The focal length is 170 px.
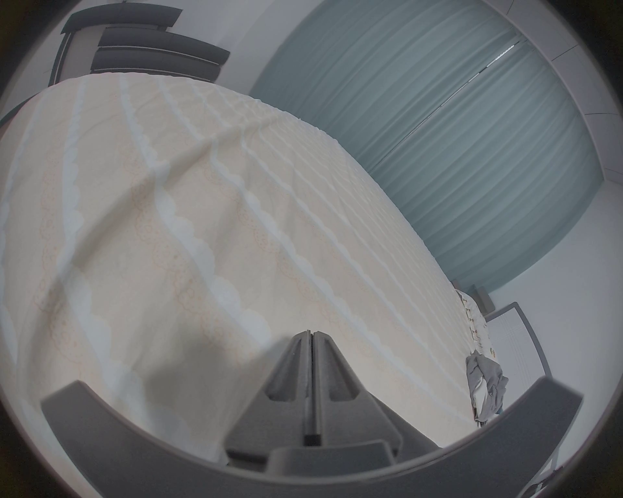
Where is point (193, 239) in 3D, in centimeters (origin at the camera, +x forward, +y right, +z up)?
(10.2, -8.1, 0.7)

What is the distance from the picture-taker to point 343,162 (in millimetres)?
645

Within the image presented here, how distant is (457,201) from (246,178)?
5.280 feet

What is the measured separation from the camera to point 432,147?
102.4cm

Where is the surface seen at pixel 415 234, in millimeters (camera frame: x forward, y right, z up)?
(976, 676, 98)

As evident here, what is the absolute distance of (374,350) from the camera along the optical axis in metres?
0.158

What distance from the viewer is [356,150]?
1.299 metres

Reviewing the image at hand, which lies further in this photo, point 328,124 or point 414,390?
point 328,124

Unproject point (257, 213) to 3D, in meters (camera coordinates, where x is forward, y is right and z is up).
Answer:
(0.158, -0.051, 0.035)

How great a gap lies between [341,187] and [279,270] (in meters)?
0.317

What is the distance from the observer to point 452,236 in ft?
3.962

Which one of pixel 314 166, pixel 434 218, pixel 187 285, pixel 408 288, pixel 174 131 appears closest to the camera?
pixel 187 285

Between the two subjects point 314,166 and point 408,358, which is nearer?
point 408,358

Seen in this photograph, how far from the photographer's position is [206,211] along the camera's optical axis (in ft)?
0.391

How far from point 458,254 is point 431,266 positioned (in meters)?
0.902

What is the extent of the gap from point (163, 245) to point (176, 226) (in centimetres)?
1.7

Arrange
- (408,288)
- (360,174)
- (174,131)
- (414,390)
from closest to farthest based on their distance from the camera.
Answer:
(174,131) → (414,390) → (408,288) → (360,174)

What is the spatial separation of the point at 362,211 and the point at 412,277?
0.209 metres

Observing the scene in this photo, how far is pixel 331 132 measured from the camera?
4.315 ft

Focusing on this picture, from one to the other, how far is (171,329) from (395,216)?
2.864 feet

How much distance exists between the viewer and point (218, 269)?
0.346 feet

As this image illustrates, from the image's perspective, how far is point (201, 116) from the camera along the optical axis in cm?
18.4

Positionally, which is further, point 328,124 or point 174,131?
point 328,124
